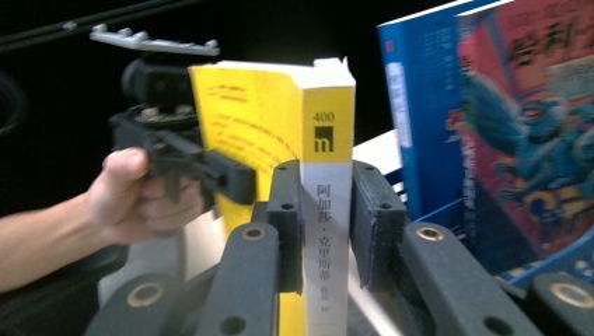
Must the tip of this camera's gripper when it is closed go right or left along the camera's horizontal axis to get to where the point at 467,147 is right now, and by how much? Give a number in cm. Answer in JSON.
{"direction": "right", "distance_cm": 13.0}

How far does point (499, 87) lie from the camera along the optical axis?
0.223 meters

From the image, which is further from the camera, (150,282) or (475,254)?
(475,254)

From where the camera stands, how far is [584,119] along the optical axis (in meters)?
0.246

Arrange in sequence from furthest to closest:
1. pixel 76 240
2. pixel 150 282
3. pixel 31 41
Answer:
pixel 31 41
pixel 76 240
pixel 150 282

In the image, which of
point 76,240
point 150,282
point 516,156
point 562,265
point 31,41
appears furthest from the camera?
point 31,41

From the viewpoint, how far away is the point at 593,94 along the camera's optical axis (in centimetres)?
24.0

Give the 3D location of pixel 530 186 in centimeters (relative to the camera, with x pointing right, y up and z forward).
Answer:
(20.2, -1.6, 26.0)

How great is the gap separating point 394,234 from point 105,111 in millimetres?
1237

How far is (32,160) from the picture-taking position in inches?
41.92

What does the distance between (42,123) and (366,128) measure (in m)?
1.249

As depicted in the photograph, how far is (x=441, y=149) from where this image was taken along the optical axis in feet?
1.016

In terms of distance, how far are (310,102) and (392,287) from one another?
54 millimetres

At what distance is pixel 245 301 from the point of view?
5.1 cm

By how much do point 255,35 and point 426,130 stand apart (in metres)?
0.988

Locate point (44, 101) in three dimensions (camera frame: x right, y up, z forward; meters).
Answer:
(-0.846, 0.226, 1.013)

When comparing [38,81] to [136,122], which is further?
[38,81]

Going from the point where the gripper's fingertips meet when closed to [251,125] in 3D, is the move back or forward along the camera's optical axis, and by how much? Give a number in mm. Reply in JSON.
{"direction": "forward", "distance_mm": 48}

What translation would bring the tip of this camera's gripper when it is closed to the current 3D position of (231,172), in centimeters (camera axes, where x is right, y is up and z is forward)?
(-4.6, 0.6, 6.3)

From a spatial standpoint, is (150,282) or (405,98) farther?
(405,98)

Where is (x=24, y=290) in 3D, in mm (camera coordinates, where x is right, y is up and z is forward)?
(-319, -144, 356)

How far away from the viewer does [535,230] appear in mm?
279

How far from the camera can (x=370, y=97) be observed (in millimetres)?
1347

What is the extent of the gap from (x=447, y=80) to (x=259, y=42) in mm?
982

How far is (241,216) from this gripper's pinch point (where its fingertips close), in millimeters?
104

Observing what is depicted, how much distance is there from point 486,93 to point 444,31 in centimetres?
7.9

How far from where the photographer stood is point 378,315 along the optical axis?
295 mm
